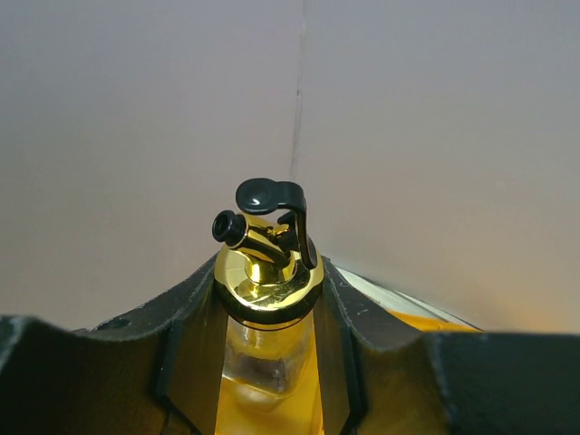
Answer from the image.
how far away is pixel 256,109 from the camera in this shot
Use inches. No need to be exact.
12 inches
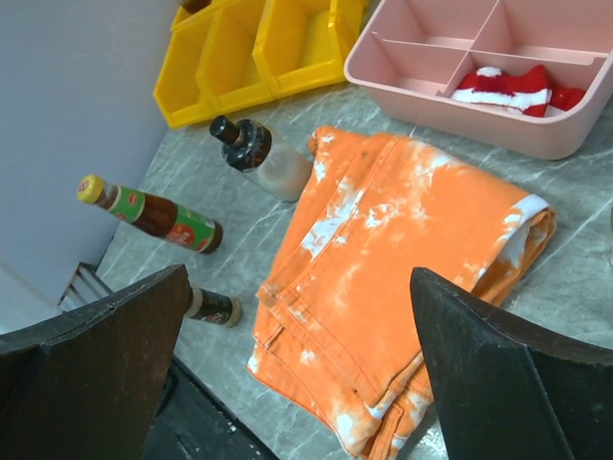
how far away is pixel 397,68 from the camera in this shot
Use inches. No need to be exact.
18 inches
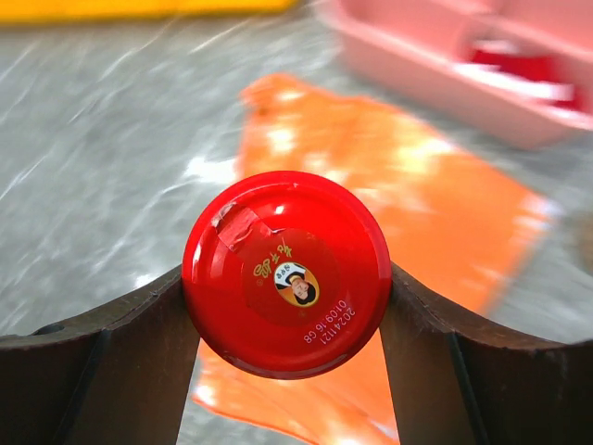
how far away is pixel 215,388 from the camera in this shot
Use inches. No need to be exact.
12 inches
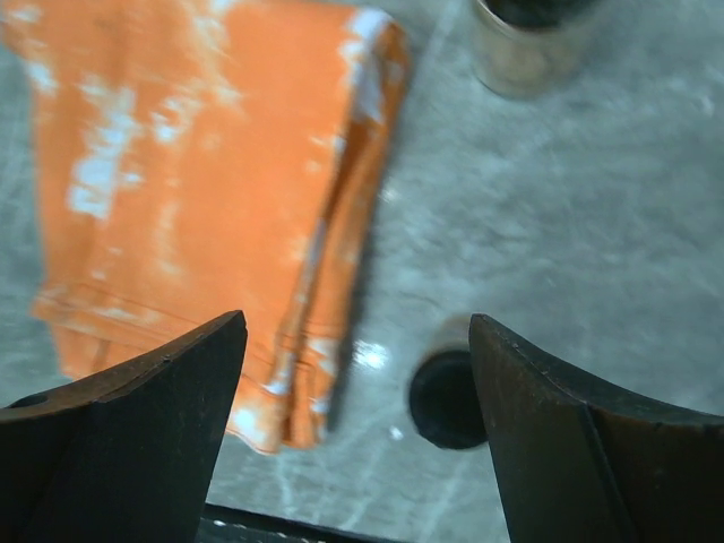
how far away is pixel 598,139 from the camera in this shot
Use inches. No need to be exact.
10 inches
